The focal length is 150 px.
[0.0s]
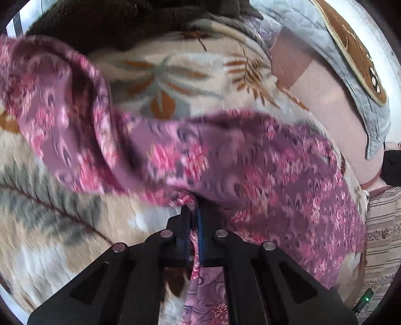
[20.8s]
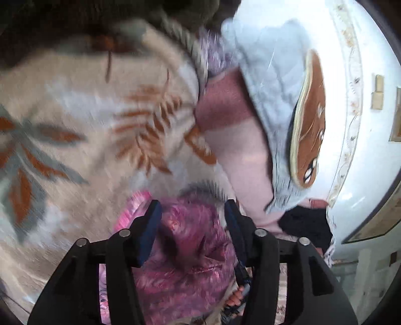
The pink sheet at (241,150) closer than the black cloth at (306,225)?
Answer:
yes
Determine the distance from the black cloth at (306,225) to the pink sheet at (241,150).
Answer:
approx 0.654 m
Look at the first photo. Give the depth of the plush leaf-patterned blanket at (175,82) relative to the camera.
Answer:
Maybe 0.177 m.
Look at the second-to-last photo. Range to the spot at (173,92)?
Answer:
It's about 0.171 m away.
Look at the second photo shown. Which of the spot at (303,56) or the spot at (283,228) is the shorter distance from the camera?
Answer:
Closer: the spot at (303,56)
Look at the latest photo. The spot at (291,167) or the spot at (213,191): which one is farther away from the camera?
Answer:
The spot at (213,191) sits farther back.
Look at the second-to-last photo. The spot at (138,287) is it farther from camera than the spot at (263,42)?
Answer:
no
